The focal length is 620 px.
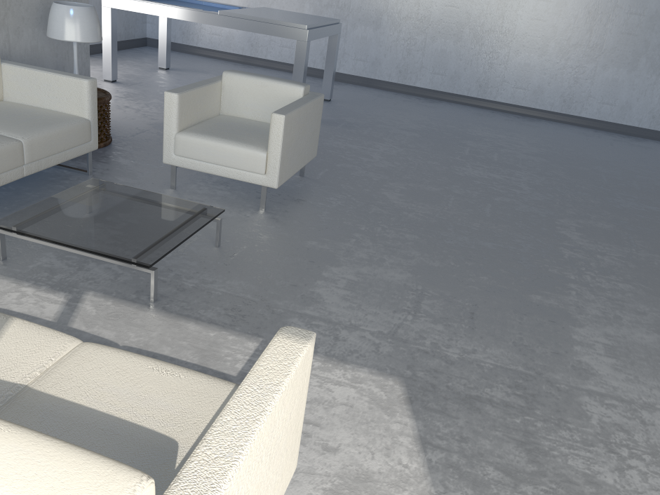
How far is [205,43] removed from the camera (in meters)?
8.33

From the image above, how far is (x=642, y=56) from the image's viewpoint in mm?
6993

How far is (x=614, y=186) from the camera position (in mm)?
5227

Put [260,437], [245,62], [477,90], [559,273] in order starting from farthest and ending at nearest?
1. [245,62]
2. [477,90]
3. [559,273]
4. [260,437]

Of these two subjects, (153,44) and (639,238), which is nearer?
(639,238)

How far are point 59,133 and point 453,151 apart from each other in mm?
3369

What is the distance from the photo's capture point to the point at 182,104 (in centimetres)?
366

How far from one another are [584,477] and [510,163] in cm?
383

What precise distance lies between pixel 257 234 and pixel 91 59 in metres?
4.93

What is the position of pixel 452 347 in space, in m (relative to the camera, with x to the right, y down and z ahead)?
(0.51, 0.42, 2.63)

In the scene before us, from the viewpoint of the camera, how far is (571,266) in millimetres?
3572

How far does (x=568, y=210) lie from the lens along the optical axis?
14.7ft

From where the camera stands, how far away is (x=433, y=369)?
2.47m

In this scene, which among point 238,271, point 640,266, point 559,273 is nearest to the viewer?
point 238,271

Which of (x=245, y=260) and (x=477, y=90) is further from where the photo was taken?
(x=477, y=90)

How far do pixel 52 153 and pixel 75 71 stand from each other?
41.9 inches

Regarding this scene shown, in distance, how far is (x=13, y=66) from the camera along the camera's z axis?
3.71 metres

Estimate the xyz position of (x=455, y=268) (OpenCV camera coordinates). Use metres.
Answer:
(0.67, 0.11, 3.34)

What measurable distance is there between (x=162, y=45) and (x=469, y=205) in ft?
14.7

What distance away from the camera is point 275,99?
4.04 metres

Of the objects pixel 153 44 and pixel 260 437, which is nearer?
pixel 260 437

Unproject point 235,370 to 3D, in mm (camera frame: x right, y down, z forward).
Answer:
(-348, 452, 2285)

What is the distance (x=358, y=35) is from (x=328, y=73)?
53.4 inches
